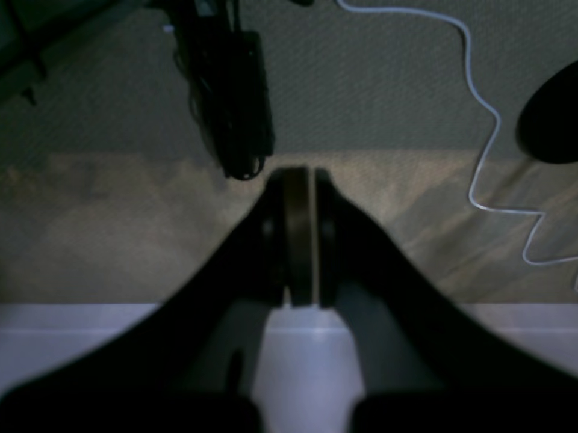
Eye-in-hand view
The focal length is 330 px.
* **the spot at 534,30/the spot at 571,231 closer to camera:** spot at 534,30
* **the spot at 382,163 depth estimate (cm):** 61.0
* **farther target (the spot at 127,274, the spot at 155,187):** spot at 127,274
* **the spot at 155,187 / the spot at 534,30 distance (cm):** 67.9
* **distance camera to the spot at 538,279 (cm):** 81.7
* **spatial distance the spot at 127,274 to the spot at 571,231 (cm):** 104.5
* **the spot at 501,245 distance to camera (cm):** 73.9
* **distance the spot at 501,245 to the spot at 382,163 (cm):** 38.5
